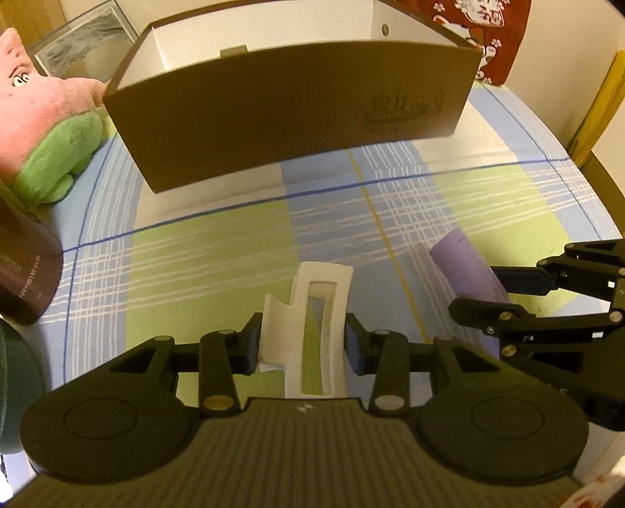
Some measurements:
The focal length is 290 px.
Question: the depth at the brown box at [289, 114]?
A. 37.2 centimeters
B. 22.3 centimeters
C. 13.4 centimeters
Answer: B. 22.3 centimeters

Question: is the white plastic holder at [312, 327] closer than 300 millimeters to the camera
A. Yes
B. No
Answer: A. Yes

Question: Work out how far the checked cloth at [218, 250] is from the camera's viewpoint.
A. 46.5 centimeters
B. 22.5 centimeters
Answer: B. 22.5 centimeters

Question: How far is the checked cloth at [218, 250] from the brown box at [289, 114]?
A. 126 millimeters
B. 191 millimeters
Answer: A. 126 millimeters

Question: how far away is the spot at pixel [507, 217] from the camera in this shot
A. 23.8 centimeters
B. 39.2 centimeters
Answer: A. 23.8 centimeters

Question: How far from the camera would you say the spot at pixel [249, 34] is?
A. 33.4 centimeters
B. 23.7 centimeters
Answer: A. 33.4 centimeters

